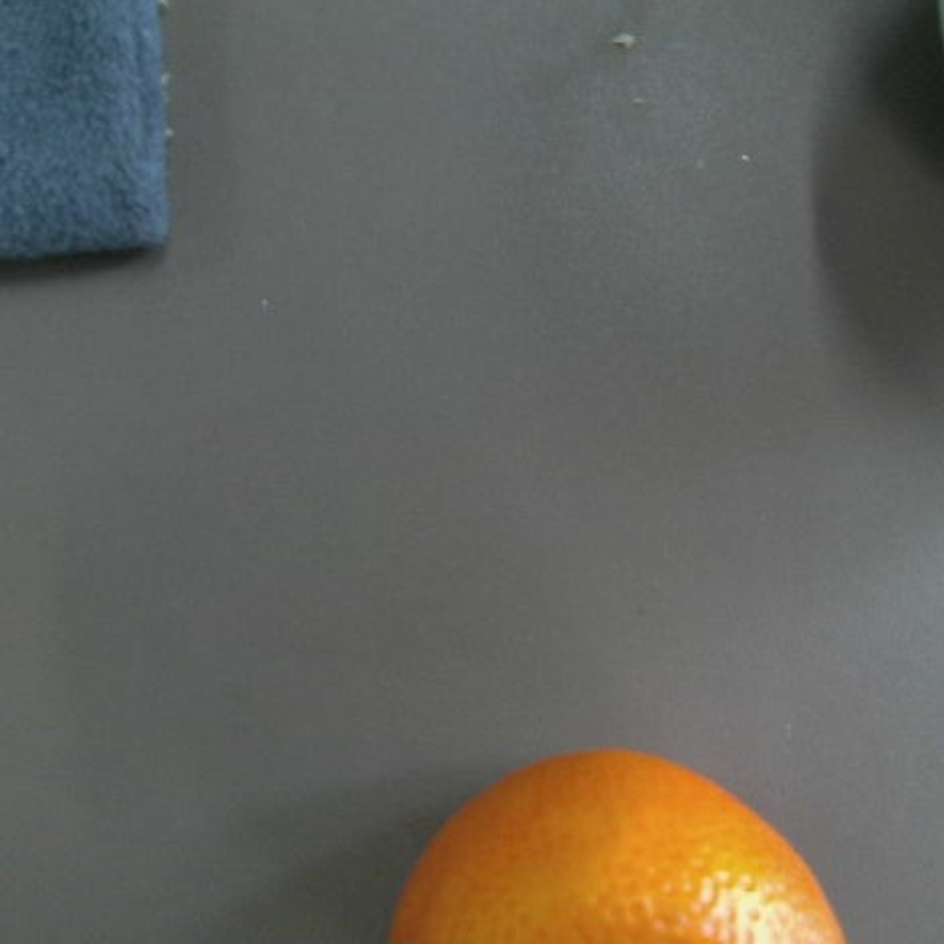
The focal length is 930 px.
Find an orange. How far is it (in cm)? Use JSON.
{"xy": [610, 844], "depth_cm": 13.2}
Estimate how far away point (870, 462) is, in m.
0.190
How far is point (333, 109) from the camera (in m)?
0.194
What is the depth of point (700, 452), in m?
0.189
